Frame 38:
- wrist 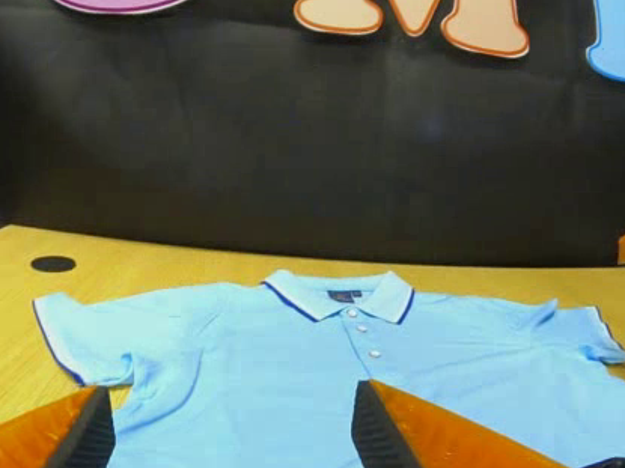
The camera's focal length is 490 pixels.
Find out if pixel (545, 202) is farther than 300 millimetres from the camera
Yes
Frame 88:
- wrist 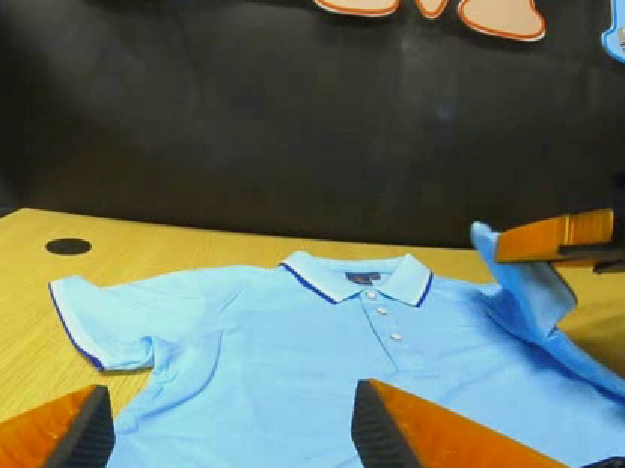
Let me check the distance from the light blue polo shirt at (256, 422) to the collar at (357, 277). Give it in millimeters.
About 264 millimetres
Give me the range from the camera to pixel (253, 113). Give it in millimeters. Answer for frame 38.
About 579 millimetres
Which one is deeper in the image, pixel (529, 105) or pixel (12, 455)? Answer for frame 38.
Pixel (529, 105)
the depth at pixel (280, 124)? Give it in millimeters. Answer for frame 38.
About 587 millimetres
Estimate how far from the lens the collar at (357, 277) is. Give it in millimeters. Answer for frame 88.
About 508 millimetres
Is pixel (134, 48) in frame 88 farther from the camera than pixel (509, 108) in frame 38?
No
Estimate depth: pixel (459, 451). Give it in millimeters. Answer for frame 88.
About 106 millimetres
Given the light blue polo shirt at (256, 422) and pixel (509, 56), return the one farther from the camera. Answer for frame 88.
Pixel (509, 56)
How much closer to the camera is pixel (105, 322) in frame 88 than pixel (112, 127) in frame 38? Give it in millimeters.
207 millimetres
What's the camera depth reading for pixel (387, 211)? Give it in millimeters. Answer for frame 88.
About 635 millimetres
